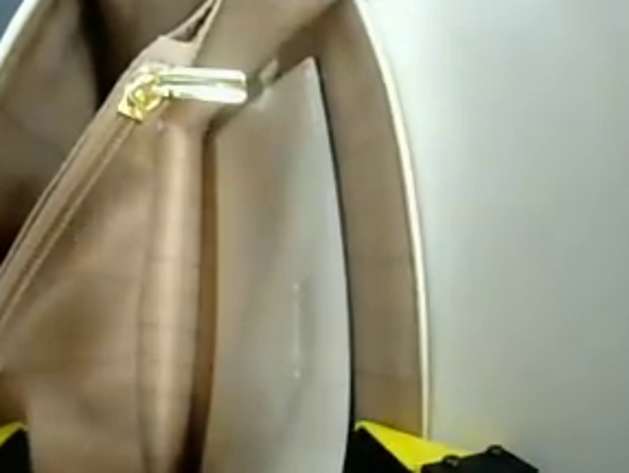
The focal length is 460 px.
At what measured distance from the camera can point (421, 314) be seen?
4.46 inches

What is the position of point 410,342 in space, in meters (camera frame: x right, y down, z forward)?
(0.025, 0.026, 0.113)

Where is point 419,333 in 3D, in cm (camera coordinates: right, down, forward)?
(2.7, 2.3, 11.2)

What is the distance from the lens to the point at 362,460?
0.104 m

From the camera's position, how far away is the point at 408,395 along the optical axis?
0.111 meters

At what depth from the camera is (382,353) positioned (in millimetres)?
118

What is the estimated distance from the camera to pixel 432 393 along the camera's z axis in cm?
10.8

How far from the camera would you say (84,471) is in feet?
0.384

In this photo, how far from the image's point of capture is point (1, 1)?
162 mm

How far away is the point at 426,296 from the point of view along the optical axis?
114 mm

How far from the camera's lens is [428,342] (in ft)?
0.366
